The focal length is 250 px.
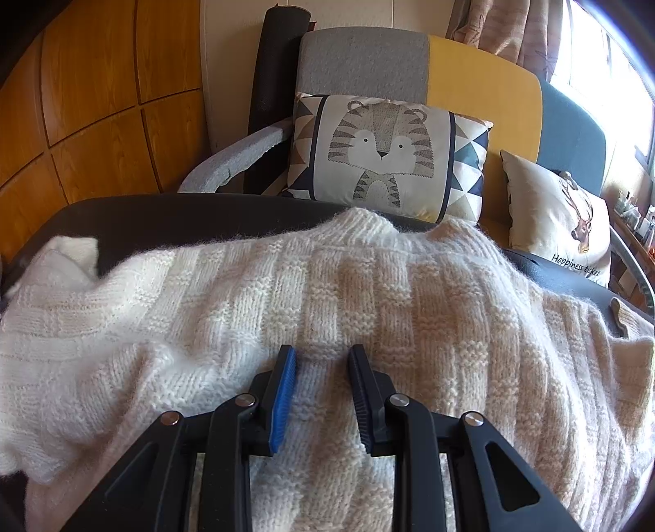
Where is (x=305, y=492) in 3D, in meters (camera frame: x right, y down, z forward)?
(-0.007, 0.083, 0.073)

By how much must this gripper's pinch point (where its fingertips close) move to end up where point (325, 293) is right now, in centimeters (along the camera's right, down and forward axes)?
(0.0, -3.0, 0.2)

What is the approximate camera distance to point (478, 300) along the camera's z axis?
109mm

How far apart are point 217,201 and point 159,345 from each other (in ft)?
0.653

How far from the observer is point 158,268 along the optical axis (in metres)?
0.149

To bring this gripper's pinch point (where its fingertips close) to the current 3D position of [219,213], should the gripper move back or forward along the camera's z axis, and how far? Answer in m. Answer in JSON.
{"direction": "forward", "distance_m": 0.112}

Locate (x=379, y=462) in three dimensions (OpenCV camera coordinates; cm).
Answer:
(2.2, 7.3, 8.0)

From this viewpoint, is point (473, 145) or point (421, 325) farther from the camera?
point (473, 145)

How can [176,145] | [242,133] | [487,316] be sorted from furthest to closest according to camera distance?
[242,133] → [176,145] → [487,316]

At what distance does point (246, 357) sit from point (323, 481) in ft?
0.218

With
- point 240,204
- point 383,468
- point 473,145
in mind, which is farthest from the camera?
point 473,145

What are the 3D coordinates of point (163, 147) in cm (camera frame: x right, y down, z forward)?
(-63.2, -53.1, 73.1)

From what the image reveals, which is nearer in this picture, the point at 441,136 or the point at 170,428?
the point at 170,428

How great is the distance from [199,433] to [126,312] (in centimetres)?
11.1

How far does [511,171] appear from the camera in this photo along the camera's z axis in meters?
0.484

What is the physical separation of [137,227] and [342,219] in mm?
250

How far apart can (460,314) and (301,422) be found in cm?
8.9

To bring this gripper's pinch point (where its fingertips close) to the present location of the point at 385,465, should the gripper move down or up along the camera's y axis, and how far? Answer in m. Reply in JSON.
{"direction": "down", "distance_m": 0.037}

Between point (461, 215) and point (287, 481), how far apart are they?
24.87 inches

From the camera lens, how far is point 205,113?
0.882 metres

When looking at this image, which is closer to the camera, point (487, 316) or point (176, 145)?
point (487, 316)

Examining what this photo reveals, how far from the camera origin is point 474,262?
0.126m

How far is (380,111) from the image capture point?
19.40 inches

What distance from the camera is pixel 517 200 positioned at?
0.482 meters

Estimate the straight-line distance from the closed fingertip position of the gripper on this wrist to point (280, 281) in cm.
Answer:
4.5

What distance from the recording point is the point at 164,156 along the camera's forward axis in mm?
755

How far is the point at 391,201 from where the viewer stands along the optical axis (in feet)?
1.834
